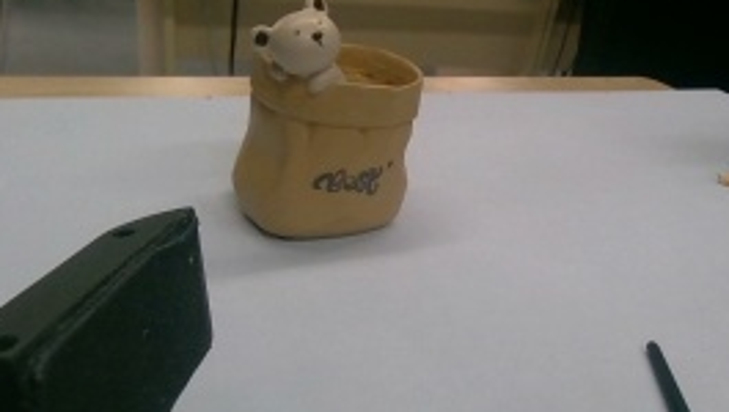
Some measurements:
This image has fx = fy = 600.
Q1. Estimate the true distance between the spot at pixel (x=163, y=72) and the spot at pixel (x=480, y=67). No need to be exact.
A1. about 38 in

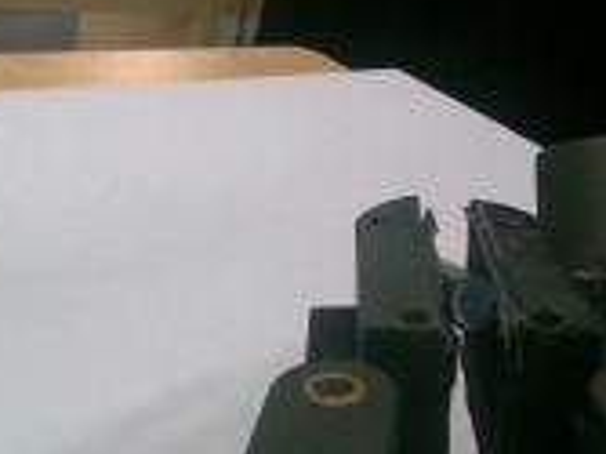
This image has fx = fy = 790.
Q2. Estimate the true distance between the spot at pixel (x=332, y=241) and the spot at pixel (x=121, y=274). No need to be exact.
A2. about 4 in

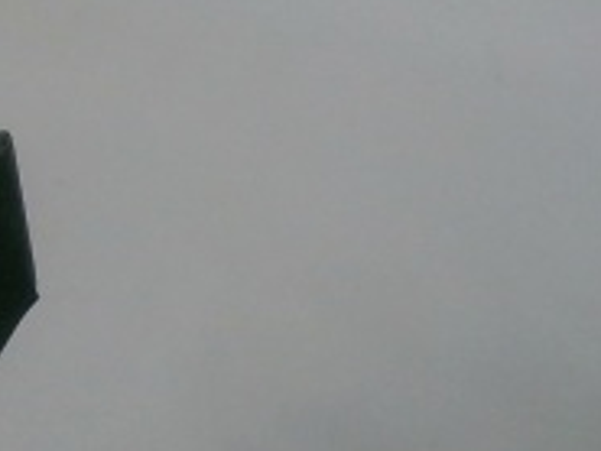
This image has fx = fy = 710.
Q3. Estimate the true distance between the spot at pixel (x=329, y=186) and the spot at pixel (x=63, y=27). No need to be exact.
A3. about 9 in

